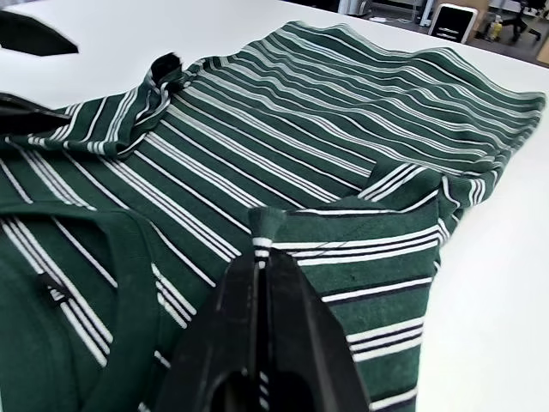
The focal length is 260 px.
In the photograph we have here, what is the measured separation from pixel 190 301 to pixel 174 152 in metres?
0.13

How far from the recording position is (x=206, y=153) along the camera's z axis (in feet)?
0.68

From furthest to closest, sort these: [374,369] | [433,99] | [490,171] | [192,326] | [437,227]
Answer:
[433,99] > [490,171] > [437,227] > [374,369] > [192,326]

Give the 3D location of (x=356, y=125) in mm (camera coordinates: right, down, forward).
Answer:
(77, -90, 239)

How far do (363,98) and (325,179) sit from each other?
0.480 feet

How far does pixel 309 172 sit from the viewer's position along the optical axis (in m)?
0.20

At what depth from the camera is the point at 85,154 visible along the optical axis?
19.7 cm

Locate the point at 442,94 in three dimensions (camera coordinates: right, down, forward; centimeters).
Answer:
(18.3, -13.8, 28.0)

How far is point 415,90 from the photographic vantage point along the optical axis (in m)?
0.28

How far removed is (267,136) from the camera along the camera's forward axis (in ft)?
0.74

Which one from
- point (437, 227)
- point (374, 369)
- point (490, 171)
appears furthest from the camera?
point (490, 171)

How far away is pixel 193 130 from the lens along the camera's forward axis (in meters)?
0.23

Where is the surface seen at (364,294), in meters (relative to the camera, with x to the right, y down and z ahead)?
(0.039, 0.030, 0.111)

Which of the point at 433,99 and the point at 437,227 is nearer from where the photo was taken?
the point at 437,227

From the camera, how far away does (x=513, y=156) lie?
220mm

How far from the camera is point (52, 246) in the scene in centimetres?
14.3

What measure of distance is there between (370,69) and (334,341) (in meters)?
0.35

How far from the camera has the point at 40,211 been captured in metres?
0.15

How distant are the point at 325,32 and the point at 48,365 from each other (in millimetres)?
444

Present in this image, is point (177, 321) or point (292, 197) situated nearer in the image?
point (177, 321)

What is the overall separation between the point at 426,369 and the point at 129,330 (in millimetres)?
135

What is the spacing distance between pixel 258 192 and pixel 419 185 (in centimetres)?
10.2

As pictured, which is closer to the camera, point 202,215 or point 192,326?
point 192,326
